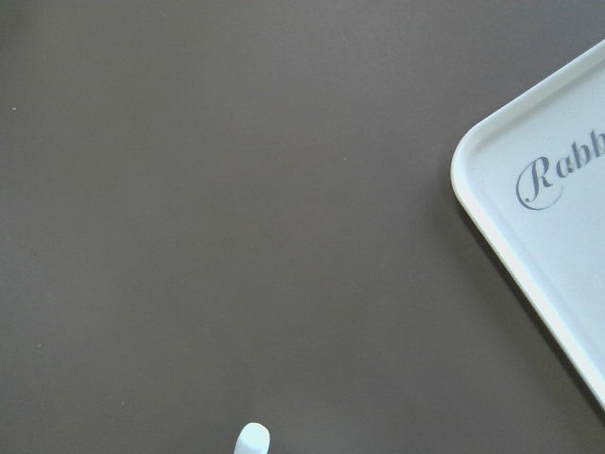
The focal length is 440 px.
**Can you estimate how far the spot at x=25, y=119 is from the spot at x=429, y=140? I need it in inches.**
approximately 14.2 inches

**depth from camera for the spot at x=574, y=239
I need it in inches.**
approximately 9.9 inches

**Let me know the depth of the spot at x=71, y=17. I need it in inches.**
approximately 15.6 inches

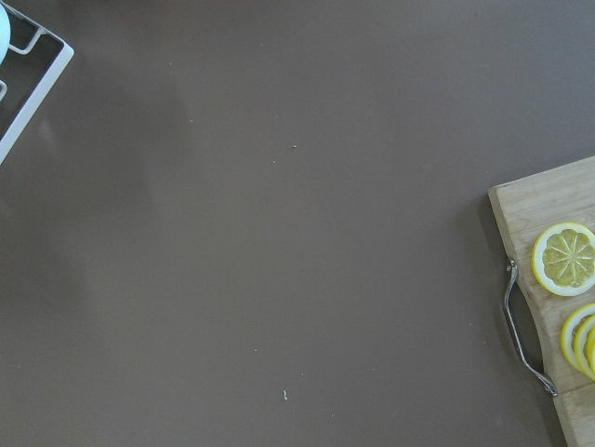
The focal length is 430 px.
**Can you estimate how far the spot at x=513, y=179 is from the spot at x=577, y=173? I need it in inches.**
approximately 1.9 inches

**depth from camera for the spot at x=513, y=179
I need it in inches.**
approximately 14.4 inches

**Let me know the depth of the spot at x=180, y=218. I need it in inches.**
approximately 14.1 inches

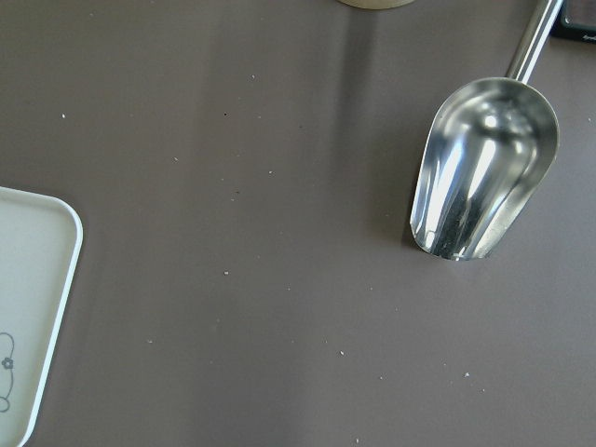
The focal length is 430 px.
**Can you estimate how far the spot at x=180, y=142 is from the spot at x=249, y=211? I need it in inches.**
approximately 3.6 inches

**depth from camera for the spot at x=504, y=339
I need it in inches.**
approximately 14.0 inches

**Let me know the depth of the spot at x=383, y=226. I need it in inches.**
approximately 14.7 inches

